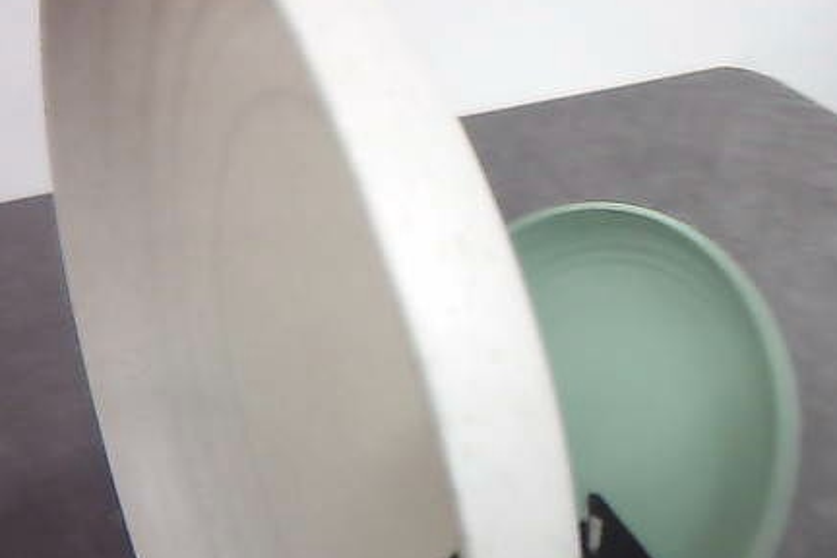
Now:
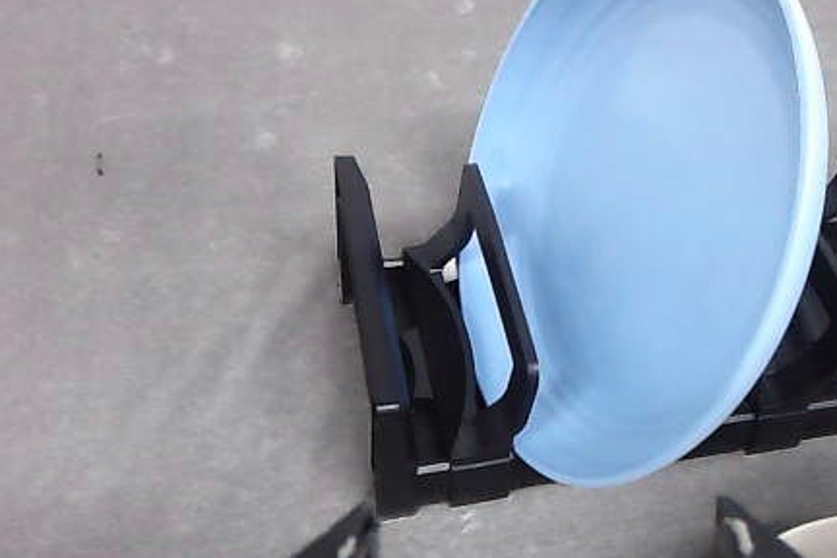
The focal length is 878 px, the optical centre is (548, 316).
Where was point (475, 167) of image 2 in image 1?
out of view
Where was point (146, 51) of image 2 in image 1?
out of view
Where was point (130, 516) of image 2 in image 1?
out of view
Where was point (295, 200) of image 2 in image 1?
out of view
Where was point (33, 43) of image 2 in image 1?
out of view
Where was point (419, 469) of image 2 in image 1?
out of view
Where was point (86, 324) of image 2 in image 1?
out of view
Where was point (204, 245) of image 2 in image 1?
out of view
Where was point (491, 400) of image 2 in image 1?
out of view
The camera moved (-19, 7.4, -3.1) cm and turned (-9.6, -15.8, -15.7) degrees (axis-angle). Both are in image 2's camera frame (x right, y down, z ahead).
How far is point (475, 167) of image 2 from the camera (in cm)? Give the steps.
Same point in image 1: out of view, so can't triangulate
Estimated depth ≈ 35.8 cm
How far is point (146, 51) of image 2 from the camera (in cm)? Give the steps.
Same point in image 1: out of view, so can't triangulate
Estimated depth ≈ 49.0 cm
